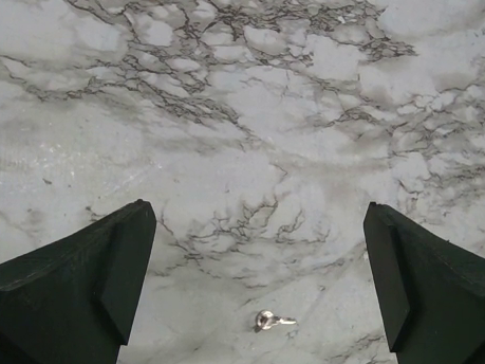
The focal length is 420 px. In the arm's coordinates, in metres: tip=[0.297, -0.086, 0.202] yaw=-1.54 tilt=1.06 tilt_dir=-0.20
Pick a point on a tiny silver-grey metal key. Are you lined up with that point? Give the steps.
Tiny silver-grey metal key: pixel (265, 320)
Going straight down, the gripper lands at: (178, 219)
Offset right in the picture: about 0.074 m
Offset up in the picture: about -0.082 m
Picture right, in the arm's axes = (cos(yaw), sin(yaw)) = (cos(-1.54), sin(-1.54)) = (0.031, -1.000)
Picture up, in the arm's axes = (-sin(yaw), cos(yaw)) = (1.000, 0.031)
Move = offset right * picture right + offset up * picture up = 0.074 * (0.031, -1.000) + (-0.082) * (1.000, 0.031) = (-0.080, -0.077) m
New position = tip + move = (0.297, -0.086) + (-0.080, -0.077) = (0.217, -0.163) m
Distance to move = sqrt((-0.080)^2 + (-0.077)^2) = 0.111 m
Lined up (within 0.02 m)? 0.111 >= 0.02, so no
